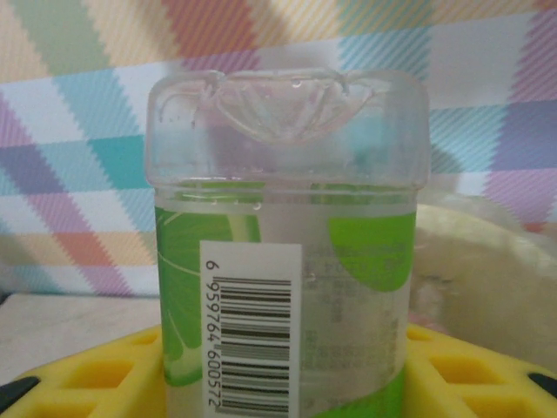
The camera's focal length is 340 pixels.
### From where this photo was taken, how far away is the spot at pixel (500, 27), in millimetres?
Maybe 319 millimetres.

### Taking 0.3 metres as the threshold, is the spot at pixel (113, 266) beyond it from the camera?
Yes

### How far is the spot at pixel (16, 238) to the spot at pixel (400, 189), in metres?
Roughly 0.775 metres.

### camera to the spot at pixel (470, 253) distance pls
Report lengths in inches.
It's about 12.5 inches away.

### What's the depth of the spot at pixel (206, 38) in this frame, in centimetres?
The spot at pixel (206, 38) sits about 36.3 centimetres away.

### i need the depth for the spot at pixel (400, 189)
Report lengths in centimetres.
The spot at pixel (400, 189) sits about 6.3 centimetres away.

